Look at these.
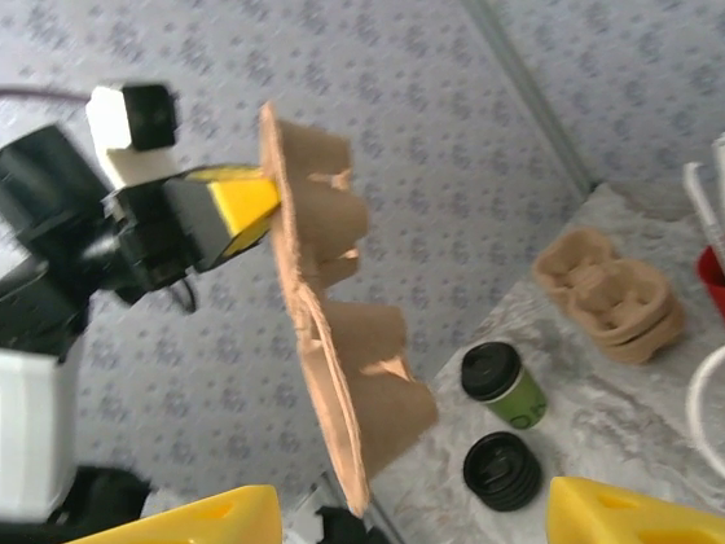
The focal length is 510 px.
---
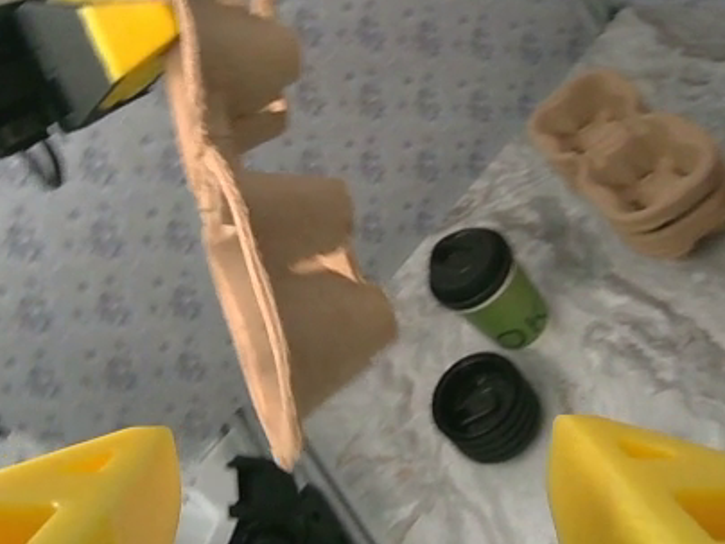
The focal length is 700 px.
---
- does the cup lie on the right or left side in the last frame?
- Right
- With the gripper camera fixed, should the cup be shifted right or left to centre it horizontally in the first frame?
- Left
